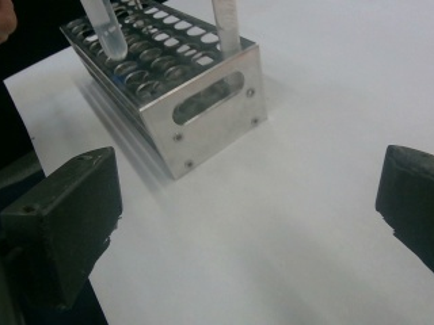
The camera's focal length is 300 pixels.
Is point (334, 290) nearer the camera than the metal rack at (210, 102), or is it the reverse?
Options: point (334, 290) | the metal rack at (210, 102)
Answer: point (334, 290)
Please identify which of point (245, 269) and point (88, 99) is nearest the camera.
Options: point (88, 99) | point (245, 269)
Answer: point (245, 269)
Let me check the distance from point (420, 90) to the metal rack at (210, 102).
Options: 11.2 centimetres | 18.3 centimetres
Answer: 18.3 centimetres
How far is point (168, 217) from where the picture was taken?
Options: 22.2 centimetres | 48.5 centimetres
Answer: 22.2 centimetres
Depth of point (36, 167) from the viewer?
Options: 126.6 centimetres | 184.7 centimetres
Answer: 126.6 centimetres
